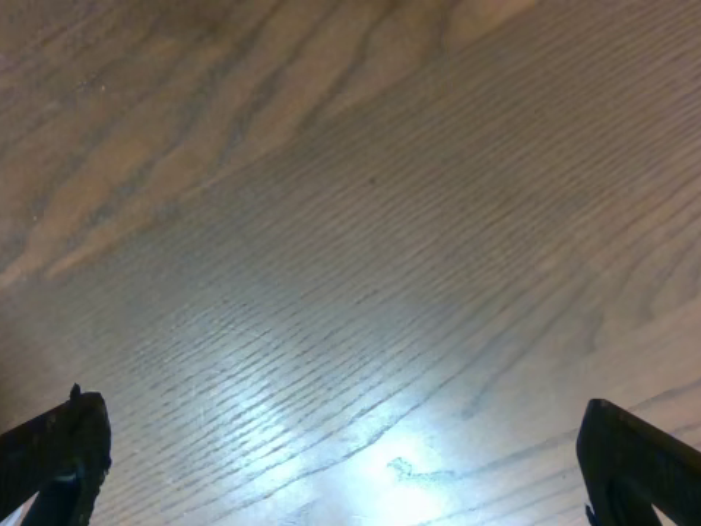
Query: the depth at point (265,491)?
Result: 26.1 centimetres.
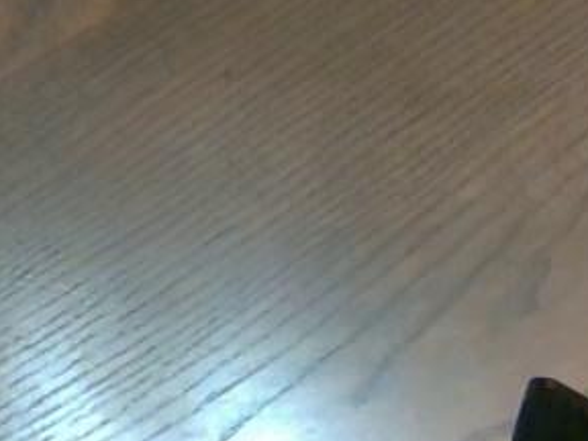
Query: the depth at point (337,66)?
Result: 23.4 centimetres.
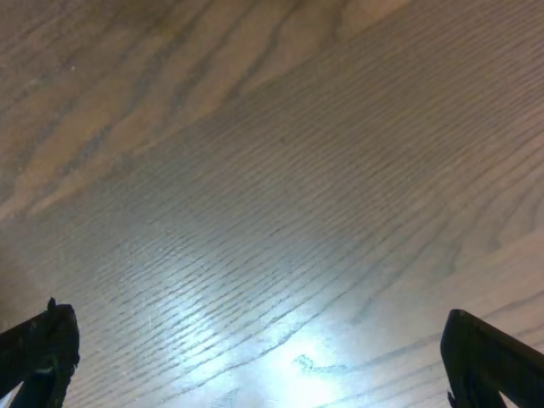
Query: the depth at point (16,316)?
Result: 23.7 centimetres.
